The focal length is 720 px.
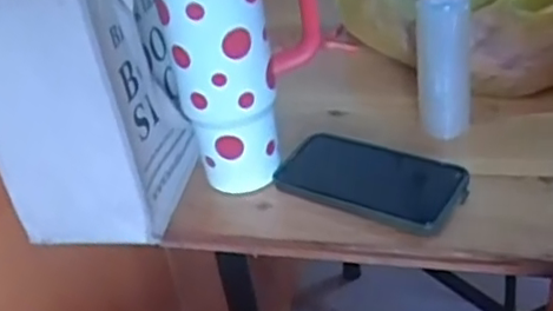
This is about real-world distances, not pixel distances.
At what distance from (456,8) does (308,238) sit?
0.24 m

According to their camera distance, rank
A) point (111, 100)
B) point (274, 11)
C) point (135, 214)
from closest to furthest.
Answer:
point (111, 100) → point (135, 214) → point (274, 11)

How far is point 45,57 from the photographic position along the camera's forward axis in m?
0.52

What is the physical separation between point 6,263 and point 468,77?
493 mm

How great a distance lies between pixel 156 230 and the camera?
614mm

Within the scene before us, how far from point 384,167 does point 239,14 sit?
19.1cm

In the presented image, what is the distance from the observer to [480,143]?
0.67m

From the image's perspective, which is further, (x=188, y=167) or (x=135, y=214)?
(x=188, y=167)

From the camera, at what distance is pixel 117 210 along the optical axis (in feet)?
1.96

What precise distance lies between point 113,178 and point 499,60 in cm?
39.4

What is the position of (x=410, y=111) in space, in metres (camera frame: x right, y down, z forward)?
(0.138, -0.045, 0.733)

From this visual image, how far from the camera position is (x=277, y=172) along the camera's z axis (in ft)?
2.15

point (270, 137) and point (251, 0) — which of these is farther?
point (270, 137)

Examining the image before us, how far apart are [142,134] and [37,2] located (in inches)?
6.04

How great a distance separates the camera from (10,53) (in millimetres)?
528

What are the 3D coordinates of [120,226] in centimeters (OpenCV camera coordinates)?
(-12.9, 5.9, 60.7)

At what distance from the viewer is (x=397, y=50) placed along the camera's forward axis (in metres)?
0.78

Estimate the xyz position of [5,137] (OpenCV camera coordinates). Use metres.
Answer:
(-0.212, -0.015, 0.571)

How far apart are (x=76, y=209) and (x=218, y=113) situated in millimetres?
141

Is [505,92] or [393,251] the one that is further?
[505,92]

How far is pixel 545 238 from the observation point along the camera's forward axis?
55.6cm

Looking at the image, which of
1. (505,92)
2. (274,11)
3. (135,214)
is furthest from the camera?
(274,11)

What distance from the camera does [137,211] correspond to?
0.60 m
